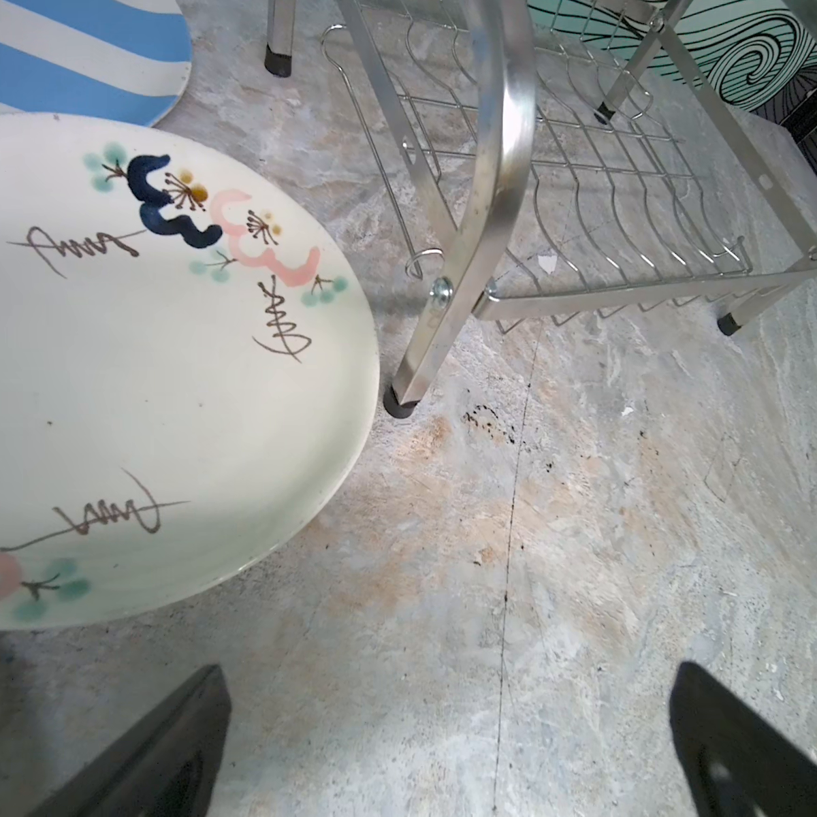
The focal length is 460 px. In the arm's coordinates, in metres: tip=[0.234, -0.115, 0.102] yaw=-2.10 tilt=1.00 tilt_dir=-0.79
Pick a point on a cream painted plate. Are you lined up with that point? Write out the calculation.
Cream painted plate: pixel (93, 342)
Spot straight below the gripper: (349, 682)
Gap right in the picture ≈ -0.113 m
Gap up in the picture ≈ 0.111 m
Picture right, in the arm's axes = (cos(yaw), sin(yaw)) = (cos(-2.10), sin(-2.10)) = (-0.505, -0.863)
Picture up, in the arm's axes = (-sin(yaw), cos(yaw)) = (0.863, -0.505)
Move = gap right × picture right + gap up × picture up = -0.113 × (-0.505, -0.863) + 0.111 × (0.863, -0.505) = (0.153, 0.041) m
Target = tip + move = (0.234, -0.115) + (0.153, 0.041) = (0.387, -0.074) m
Distance to move = √(0.153² + 0.041²) = 0.158 m
Lined up (within 0.02 m)? 0.158 ≥ 0.02, so no
